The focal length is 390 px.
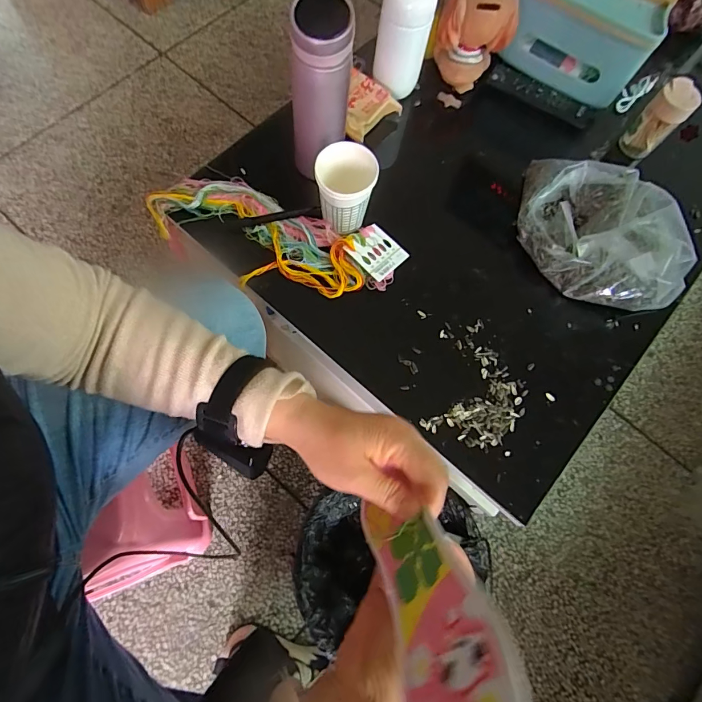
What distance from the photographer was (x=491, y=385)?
480mm

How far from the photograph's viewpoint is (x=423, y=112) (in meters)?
0.704

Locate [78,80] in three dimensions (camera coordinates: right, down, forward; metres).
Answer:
(-0.731, -0.719, 1.069)

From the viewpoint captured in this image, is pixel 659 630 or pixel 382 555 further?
pixel 659 630

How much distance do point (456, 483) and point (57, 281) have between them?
474 millimetres

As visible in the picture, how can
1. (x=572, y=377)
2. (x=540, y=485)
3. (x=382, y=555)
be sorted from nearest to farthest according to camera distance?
1. (x=382, y=555)
2. (x=540, y=485)
3. (x=572, y=377)

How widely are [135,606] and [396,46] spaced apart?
3.197ft

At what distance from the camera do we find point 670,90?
559 millimetres

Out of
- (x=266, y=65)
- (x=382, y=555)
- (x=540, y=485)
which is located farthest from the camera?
(x=266, y=65)

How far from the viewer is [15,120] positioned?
40.06 inches

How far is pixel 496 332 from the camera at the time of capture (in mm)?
506

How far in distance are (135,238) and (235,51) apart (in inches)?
25.08

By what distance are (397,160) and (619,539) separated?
85.7 cm

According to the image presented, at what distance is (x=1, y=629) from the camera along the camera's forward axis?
0.169 m

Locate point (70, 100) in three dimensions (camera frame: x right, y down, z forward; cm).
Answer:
(-73.9, -65.1, 104.3)

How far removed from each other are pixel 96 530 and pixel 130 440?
196 mm

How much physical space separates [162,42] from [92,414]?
1.238 m

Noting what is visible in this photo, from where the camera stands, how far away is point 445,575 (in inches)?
8.83

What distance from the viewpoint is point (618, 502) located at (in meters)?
0.813

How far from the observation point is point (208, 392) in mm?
299

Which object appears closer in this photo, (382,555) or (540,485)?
(382,555)

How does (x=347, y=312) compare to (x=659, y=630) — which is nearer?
(x=347, y=312)

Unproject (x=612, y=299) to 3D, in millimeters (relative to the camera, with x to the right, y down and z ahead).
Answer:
(325, -61, 511)
